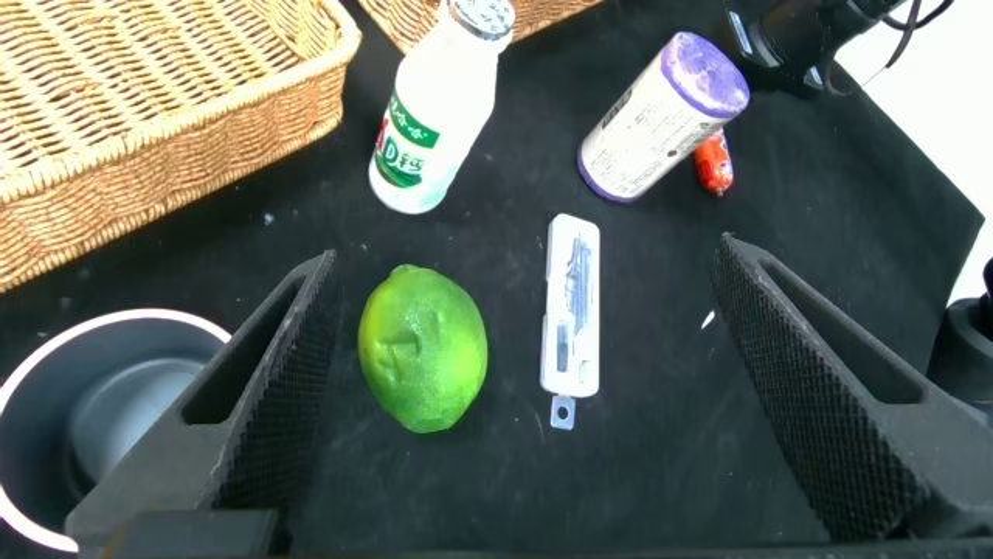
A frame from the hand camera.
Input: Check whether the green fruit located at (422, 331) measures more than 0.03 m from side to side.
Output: Yes
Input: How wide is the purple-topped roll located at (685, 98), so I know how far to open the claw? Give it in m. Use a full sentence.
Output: The span of the purple-topped roll located at (685, 98) from edge to edge is 0.060 m.
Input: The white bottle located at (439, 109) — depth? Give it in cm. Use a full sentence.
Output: Looking through the camera, the white bottle located at (439, 109) is about 24.1 cm away.
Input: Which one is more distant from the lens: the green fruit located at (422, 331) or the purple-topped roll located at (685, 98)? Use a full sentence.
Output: Of the pair the green fruit located at (422, 331) and the purple-topped roll located at (685, 98), the one farther out is the purple-topped roll.
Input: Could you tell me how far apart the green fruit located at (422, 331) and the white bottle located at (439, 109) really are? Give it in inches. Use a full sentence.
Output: The vector from the green fruit located at (422, 331) to the white bottle located at (439, 109) has a length of 4.2 in.
